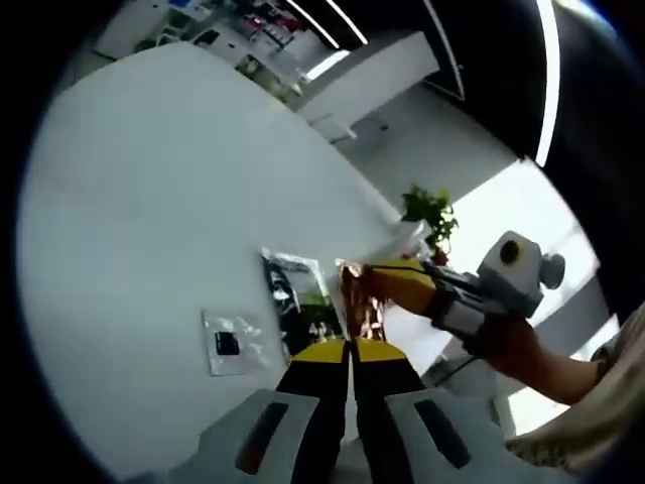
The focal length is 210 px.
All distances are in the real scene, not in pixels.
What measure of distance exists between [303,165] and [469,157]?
8.752ft

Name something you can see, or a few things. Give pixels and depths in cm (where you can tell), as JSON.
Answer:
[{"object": "small clear bag", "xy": [233, 342]}, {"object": "dark sachet", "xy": [297, 291], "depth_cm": 28.5}, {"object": "amber packet", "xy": [360, 303], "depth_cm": 14.1}]

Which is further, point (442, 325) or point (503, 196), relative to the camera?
point (503, 196)

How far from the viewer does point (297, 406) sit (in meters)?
0.052

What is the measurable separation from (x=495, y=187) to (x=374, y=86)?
198.9 centimetres

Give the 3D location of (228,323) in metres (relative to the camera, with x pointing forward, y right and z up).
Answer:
(0.178, -0.113, -0.074)

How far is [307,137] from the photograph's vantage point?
83.1 cm

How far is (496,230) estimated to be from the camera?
2.039 m

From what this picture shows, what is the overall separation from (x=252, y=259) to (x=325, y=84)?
272.1 cm

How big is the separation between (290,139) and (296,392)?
72.0 centimetres

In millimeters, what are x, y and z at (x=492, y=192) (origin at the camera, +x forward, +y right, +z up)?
(2117, 1845, 694)

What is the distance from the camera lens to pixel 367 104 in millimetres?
2367

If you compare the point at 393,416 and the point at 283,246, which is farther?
the point at 283,246

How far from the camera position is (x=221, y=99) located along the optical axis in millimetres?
385

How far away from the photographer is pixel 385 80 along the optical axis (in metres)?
2.066

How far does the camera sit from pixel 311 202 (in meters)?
0.495

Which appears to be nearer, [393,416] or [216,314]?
[393,416]

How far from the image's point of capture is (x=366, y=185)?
1.322 m
